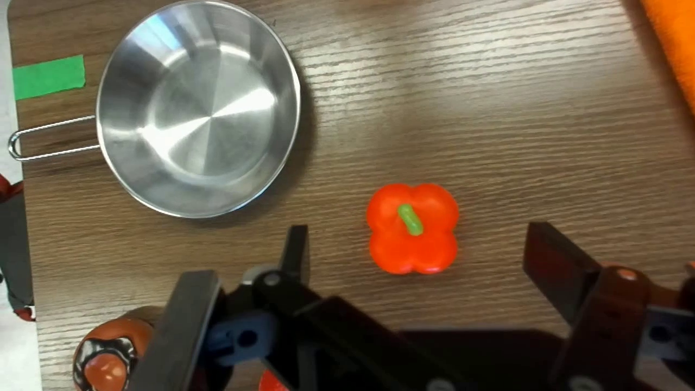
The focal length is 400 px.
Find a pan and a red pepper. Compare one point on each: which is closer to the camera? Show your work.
Pan: at (196, 115), depth ≈ 27.2 cm
Red pepper: at (411, 212), depth ≈ 19.0 cm
Depths: 19.0 < 27.2
Closer to the camera: red pepper
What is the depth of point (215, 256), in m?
0.273
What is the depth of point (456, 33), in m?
0.248
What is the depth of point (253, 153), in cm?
26.5
